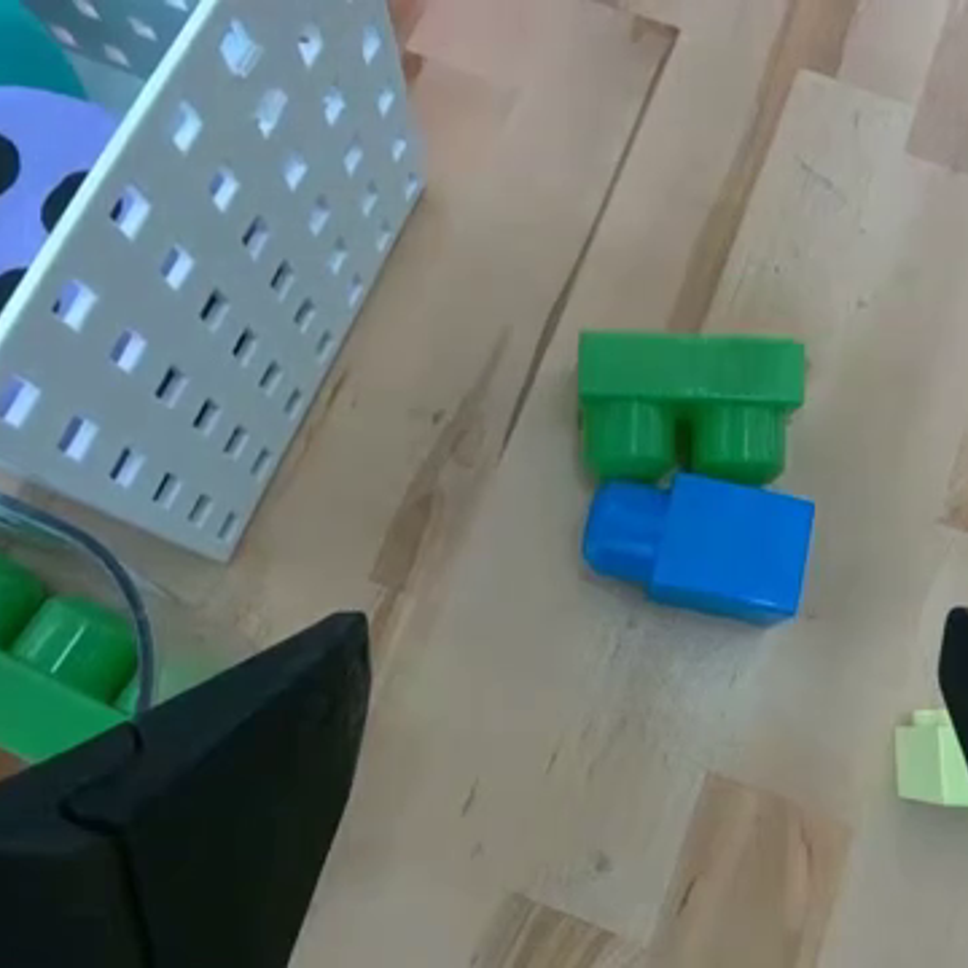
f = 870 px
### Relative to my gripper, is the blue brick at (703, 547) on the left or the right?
Right

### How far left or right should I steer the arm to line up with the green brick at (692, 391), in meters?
0.019 meters to the right

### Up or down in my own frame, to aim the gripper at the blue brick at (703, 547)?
Down

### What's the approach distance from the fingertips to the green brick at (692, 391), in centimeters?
13.8 centimeters

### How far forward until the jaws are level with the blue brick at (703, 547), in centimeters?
11.4 centimeters

